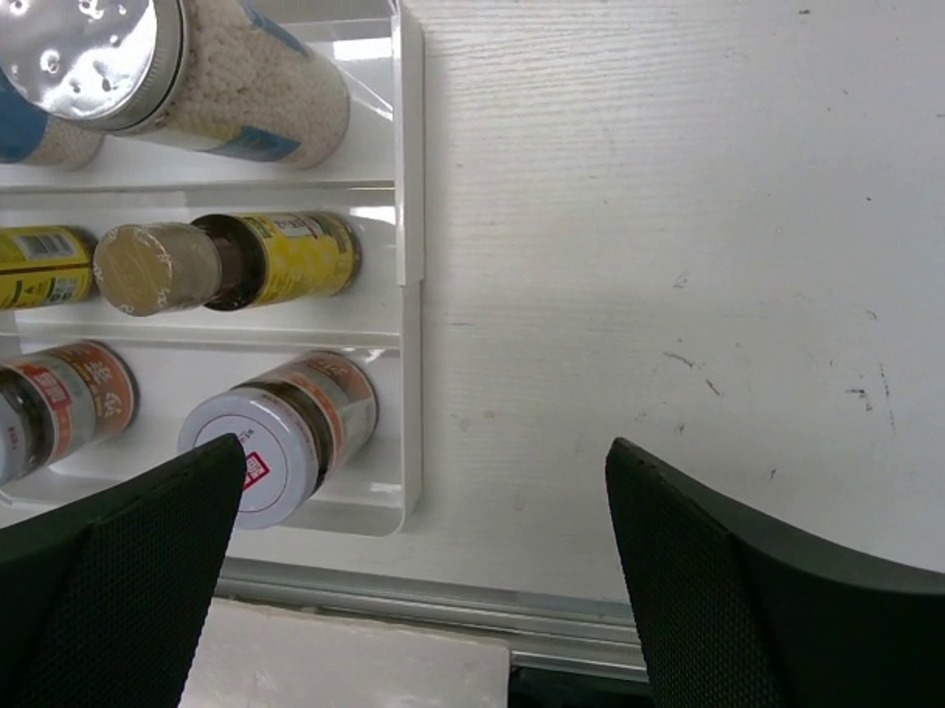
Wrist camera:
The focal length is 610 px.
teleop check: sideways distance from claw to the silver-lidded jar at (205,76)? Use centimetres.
7.2cm to the left.
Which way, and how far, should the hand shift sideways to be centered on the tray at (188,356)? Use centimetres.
14.9cm to the left.
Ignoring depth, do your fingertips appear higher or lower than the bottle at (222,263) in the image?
Lower.
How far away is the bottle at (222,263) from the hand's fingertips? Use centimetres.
10.9cm.
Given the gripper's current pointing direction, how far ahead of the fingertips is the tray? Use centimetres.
15.6cm.
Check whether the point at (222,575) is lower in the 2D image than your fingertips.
Yes.
